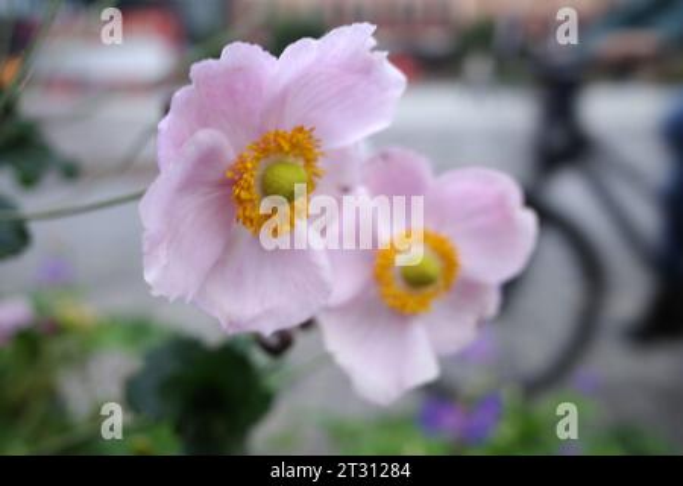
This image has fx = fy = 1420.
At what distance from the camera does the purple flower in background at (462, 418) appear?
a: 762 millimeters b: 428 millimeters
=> a
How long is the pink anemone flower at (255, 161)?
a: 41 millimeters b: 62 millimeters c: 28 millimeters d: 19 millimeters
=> b
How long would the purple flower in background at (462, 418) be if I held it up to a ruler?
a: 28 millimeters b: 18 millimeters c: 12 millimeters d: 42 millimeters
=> d
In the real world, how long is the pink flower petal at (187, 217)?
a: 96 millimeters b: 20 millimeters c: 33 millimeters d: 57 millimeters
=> c
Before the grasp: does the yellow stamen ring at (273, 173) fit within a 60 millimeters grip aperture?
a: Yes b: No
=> a
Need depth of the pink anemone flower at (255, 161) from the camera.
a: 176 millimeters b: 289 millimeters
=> b
